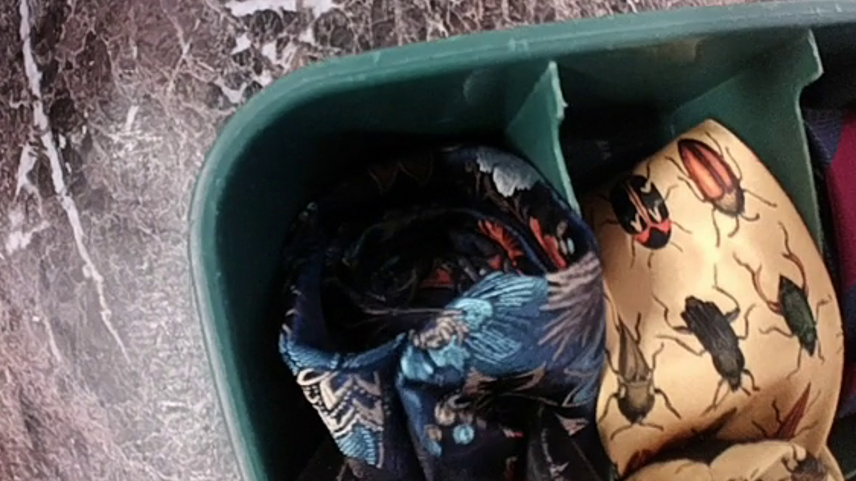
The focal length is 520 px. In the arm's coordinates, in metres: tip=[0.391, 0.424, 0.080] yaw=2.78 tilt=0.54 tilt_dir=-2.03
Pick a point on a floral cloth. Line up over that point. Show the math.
Floral cloth: pixel (434, 282)
Spot straight below the gripper: (447, 429)
Gap right in the image ≈ -0.002 m
Gap up in the image ≈ 0.028 m
Image right, in the arm's axes = (cos(yaw), sin(yaw)) = (cos(2.78), sin(2.78)) = (-0.935, 0.354)
Image up, in the arm's axes = (-sin(yaw), cos(yaw)) = (-0.354, -0.935)
Move = gap right × image right + gap up × image up = -0.002 × (-0.935, 0.354) + 0.028 × (-0.354, -0.935) = (-0.008, -0.027) m
Goal = tip + move = (0.391, 0.424) + (-0.008, -0.027) = (0.383, 0.397) m
Distance to move = √((-0.008)² + (-0.027)²) = 0.028 m
Lined up to begin with (within 0.02 m)? 0.028 ≥ 0.02, so no
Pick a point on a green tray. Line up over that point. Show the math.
Green tray: pixel (844, 38)
Spot straight below the gripper: (447, 429)
Gap right in the image ≈ 0.093 m
Gap up in the image ≈ 0.080 m
Image right, in the arm's axes = (cos(yaw), sin(yaw)) = (cos(2.78), sin(2.78)) = (-0.935, 0.354)
Image up, in the arm's axes = (-sin(yaw), cos(yaw)) = (-0.354, -0.935)
Move = gap right × image right + gap up × image up = 0.093 × (-0.935, 0.354) + 0.080 × (-0.354, -0.935) = (-0.115, -0.042) m
Goal = tip + move = (0.391, 0.424) + (-0.115, -0.042) = (0.276, 0.382) m
Distance to move = √((-0.115)² + (-0.042)²) = 0.122 m
Lined up to begin with (within 0.02 m)? 0.122 ≥ 0.02, so no
